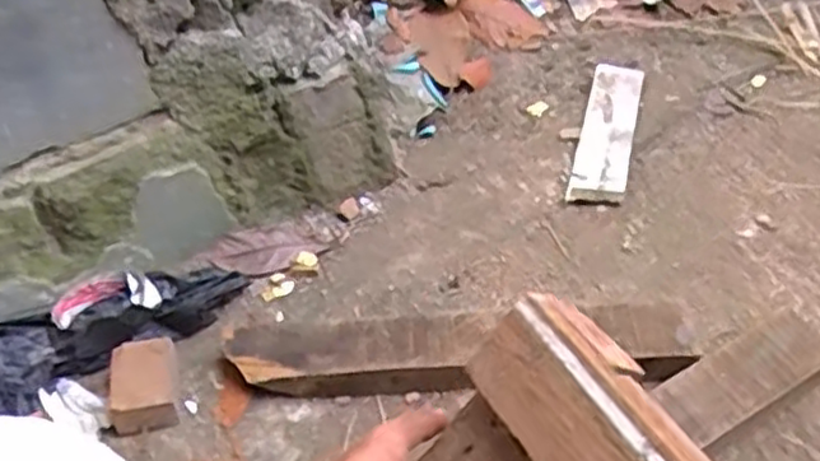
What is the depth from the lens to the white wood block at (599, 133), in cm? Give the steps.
Edge pixels: (622, 67), (593, 202)
Actual span across the view: about 15.3 cm
Apparent span = sqrt((622 - 593)^2 + (202 - 67)^2) = 138 px
Focal length: about 840 px
Distance from the camera = focal length * actual span / apparent span = 840 * 15.3 / 138 = 93.1 cm
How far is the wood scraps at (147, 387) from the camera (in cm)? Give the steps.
Edge pixels: (142, 340), (142, 432)
Actual span across the view: about 7.9 cm
Apparent span = 432 - 340 = 92 px
Distance from the camera = focal length * actual span / apparent span = 840 * 7.9 / 92 = 72.1 cm
